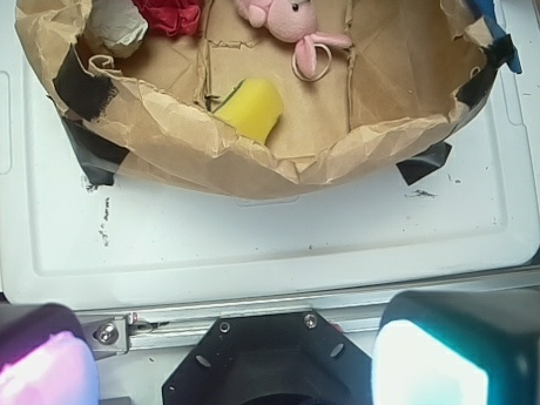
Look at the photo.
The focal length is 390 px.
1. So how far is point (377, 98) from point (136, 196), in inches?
Around 7.7 inches, point to point.
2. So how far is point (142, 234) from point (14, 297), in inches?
Around 4.4 inches, point to point.
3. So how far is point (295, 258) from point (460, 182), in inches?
Around 5.5 inches, point to point.
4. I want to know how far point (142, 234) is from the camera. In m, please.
The depth is 0.284 meters.
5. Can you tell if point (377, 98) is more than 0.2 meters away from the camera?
Yes
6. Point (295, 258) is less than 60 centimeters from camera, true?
Yes
